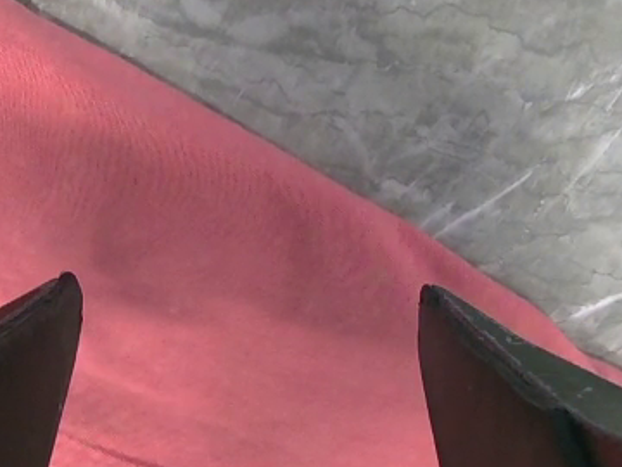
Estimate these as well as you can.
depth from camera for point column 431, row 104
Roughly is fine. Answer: Approximately 17cm.
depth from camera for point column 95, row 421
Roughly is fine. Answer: Approximately 19cm.
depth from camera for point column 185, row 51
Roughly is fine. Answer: Approximately 16cm.
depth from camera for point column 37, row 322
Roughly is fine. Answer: Approximately 12cm.
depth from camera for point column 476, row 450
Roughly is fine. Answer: Approximately 11cm.
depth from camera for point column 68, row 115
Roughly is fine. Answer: Approximately 14cm.
